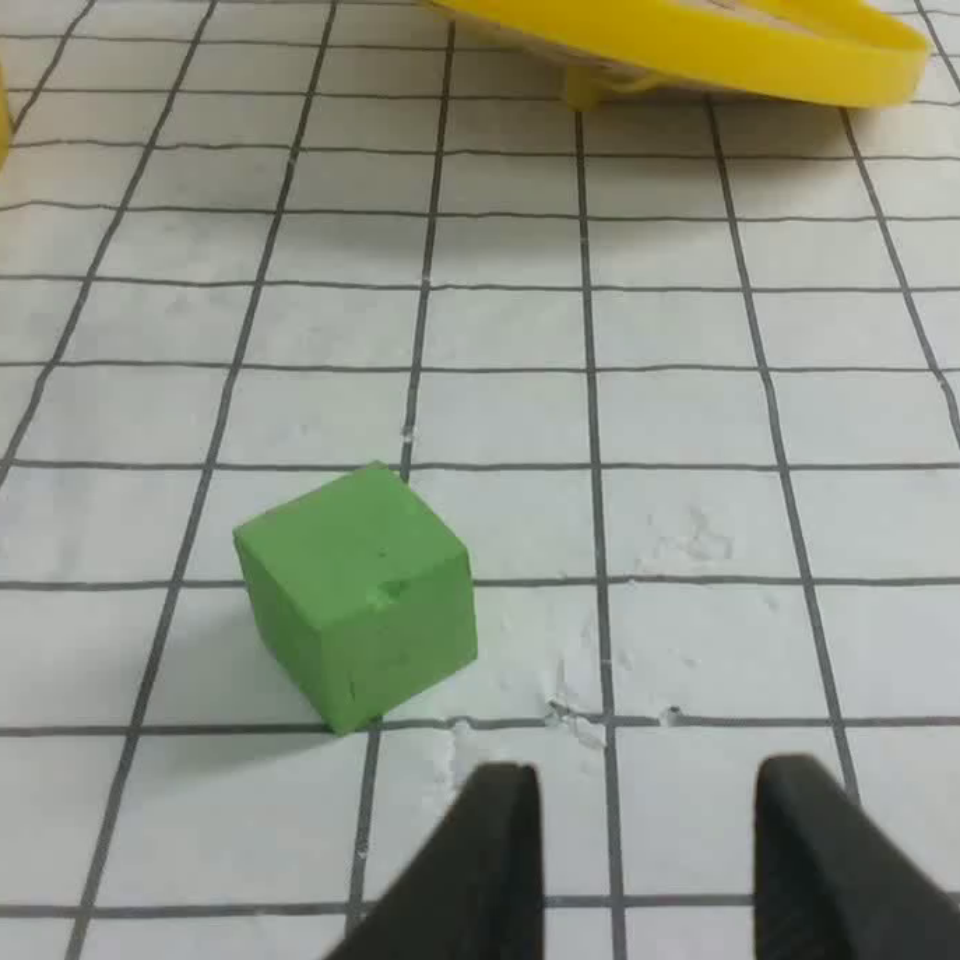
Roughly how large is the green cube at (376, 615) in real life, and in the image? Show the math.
True size ≈ 4.7 cm
Opposite edges: (308, 494), (419, 691)
Size in the image = √((419 − 308)² + (691 − 494)²) = 226 px
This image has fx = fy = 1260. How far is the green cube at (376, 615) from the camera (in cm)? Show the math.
Distance from the camera = focal length × true size / size in the image = 1260 × 4.7 / 226 = 26.2 cm
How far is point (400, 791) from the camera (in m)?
0.25
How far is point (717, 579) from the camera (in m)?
0.30
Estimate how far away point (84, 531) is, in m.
0.30
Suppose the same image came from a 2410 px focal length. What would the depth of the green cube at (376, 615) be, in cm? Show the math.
Distance from the camera = focal length × true size / size in the image = 2410 × 4.7 / 226 = 50.1 cm
